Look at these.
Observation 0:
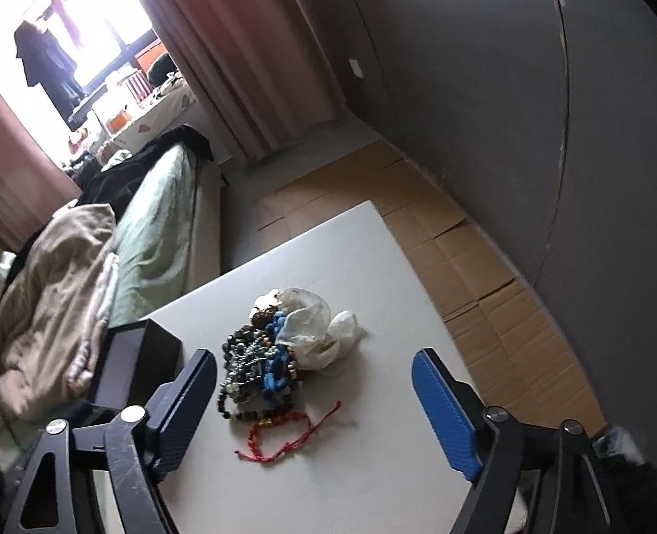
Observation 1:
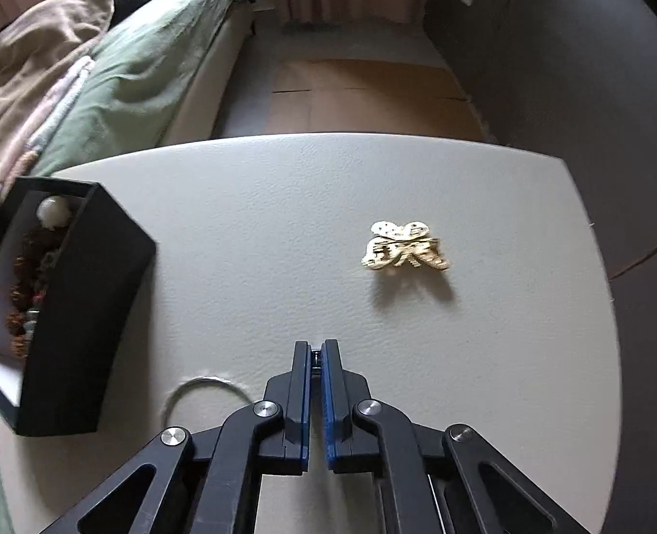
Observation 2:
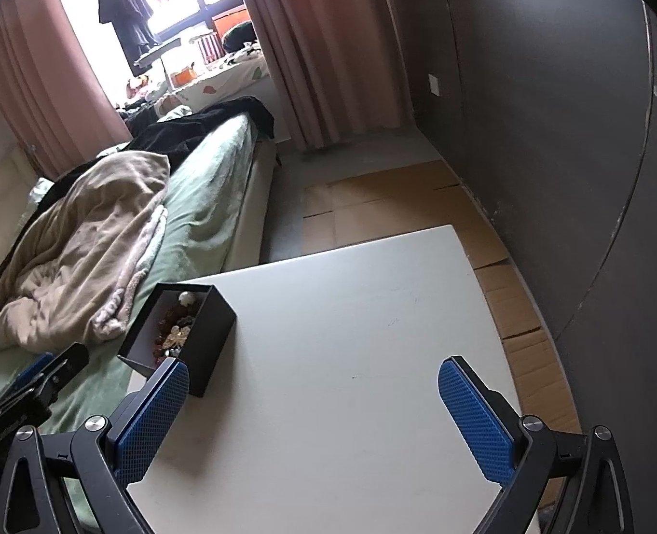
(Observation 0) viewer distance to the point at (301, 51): 47.1in
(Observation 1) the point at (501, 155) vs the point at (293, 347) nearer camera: The point at (293, 347)
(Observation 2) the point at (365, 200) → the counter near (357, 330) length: 38.2in
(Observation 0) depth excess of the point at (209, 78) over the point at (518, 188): 24.8in
